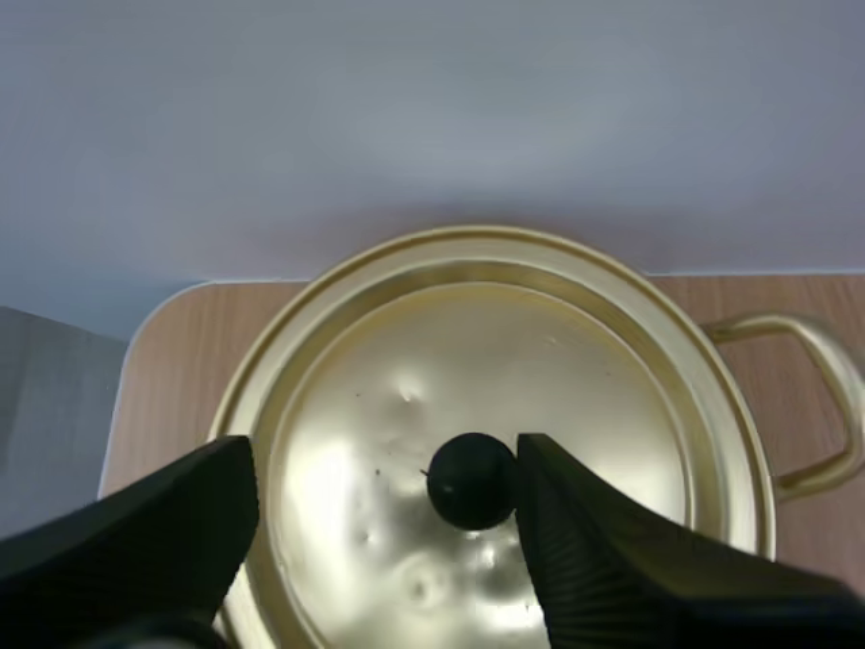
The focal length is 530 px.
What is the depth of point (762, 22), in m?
0.108
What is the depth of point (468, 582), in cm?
15.5
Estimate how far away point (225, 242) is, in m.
0.229
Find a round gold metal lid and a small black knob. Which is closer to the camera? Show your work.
Round gold metal lid: at (503, 331), depth ≈ 17.6 cm
Small black knob: at (473, 469), depth ≈ 13.5 cm
Comparison: 13.5 < 17.6
Closer to the camera: small black knob
